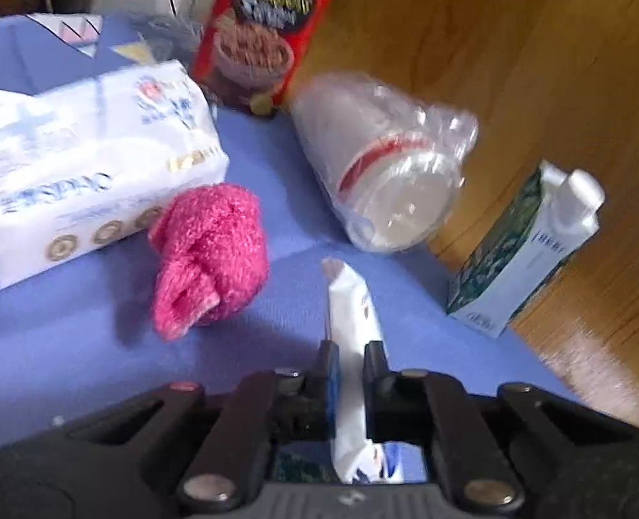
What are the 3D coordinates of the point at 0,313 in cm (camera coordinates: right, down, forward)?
(-14.3, 2.6, 17.8)

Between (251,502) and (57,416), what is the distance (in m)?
0.143

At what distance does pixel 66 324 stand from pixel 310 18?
0.943ft

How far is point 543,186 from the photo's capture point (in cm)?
26.2

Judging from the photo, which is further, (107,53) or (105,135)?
(107,53)

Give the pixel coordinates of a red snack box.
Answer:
[273,4]

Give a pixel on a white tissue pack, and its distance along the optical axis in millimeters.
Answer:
(83,169), 195 millimeters

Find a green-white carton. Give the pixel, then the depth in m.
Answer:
(522, 252), 0.278 m

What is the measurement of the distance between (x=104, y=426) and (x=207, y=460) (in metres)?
0.023

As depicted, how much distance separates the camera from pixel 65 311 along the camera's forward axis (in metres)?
0.196

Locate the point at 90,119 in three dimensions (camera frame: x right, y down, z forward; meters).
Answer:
(-0.109, -0.064, 0.199)

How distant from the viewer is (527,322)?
0.354 metres

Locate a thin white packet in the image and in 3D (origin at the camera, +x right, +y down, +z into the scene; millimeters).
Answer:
(353, 334), at (9, 21, 131)

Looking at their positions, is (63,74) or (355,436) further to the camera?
(63,74)

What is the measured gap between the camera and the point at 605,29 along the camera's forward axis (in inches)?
11.15

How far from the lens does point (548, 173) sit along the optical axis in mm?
270

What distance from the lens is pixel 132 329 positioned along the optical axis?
0.206 meters

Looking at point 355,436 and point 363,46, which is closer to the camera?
point 355,436

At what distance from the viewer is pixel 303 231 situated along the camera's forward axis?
31.2 cm

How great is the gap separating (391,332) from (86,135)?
7.86 inches

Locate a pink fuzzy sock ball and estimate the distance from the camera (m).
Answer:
(210, 258), 0.196 m

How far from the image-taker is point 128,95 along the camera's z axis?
0.687ft
